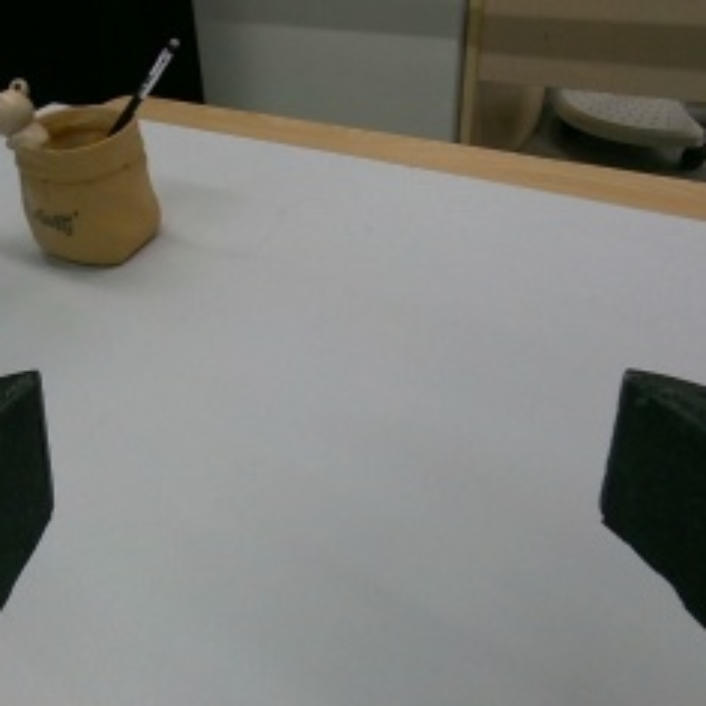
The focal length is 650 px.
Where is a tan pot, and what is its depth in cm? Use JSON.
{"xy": [85, 195], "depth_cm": 37.3}
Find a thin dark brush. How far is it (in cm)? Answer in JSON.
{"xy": [154, 76], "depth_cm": 37.3}
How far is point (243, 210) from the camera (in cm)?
44.4
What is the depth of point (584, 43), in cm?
128.3
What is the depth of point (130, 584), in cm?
23.3
